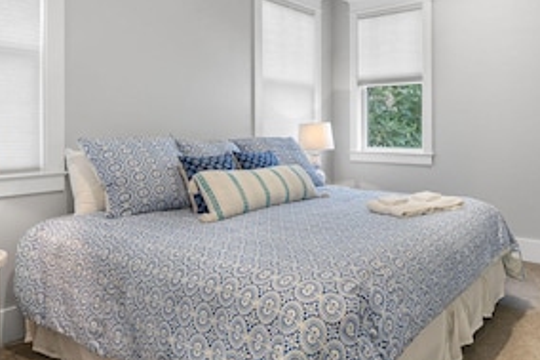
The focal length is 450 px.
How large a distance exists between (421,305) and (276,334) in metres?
0.72

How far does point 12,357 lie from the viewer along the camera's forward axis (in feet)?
9.12

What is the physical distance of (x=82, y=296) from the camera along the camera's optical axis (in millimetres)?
2298

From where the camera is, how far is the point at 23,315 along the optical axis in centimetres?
286

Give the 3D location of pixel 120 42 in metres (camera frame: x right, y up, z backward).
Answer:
(-0.97, 0.95, -3.19)

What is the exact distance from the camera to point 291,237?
2.07m

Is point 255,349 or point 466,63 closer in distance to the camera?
point 255,349

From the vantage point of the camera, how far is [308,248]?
1884 millimetres

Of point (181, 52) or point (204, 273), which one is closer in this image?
point (204, 273)

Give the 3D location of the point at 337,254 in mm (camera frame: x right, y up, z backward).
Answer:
(285, -279, -1797)

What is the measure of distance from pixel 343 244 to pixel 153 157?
141 cm

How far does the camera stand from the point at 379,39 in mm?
4458

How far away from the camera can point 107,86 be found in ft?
10.4

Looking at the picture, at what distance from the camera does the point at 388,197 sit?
9.38 ft

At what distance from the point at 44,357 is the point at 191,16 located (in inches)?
93.8

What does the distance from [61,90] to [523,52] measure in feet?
11.5

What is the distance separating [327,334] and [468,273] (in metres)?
1.19

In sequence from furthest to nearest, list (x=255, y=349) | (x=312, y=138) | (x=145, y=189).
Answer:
1. (x=312, y=138)
2. (x=145, y=189)
3. (x=255, y=349)

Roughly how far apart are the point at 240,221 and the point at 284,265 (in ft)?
2.51

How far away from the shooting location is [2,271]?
9.56 feet

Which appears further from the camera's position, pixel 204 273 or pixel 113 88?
pixel 113 88

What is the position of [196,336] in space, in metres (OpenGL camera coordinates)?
(-0.23, -0.53, -1.74)

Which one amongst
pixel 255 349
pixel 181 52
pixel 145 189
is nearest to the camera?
pixel 255 349
